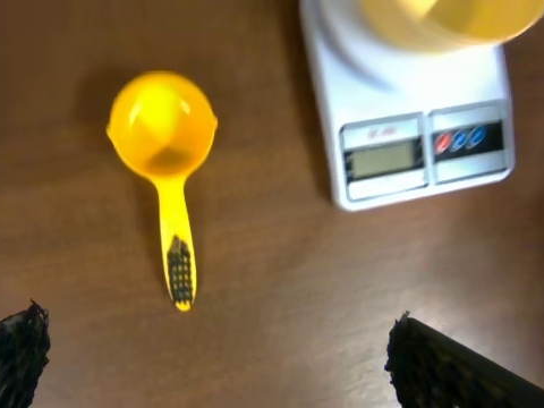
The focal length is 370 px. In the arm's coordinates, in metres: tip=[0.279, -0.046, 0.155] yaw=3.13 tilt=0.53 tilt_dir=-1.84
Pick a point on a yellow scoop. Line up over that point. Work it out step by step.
Yellow scoop: at (166, 136)
Spot straight below the gripper: (188, 266)
Gap right in the image ≈ -0.018 m
Gap up in the image ≈ 0.090 m
Image right, in the arm's axes = (cos(yaw), sin(yaw)) = (cos(3.13), sin(3.13)) = (-1.000, 0.012)
Image up, in the arm's axes = (-sin(yaw), cos(yaw)) = (-0.012, -1.000)
Move = gap right × image right + gap up × image up = -0.018 × (-1.000, 0.012) + 0.090 × (-0.012, -1.000) = (0.017, -0.090) m
Goal = tip + move = (0.279, -0.046) + (0.017, -0.090) = (0.296, -0.136) m
Distance to move = √(0.017² + (-0.090)²) = 0.092 m
Lined up before the move (within 0.02 m)? 0.092 ≥ 0.02, so no
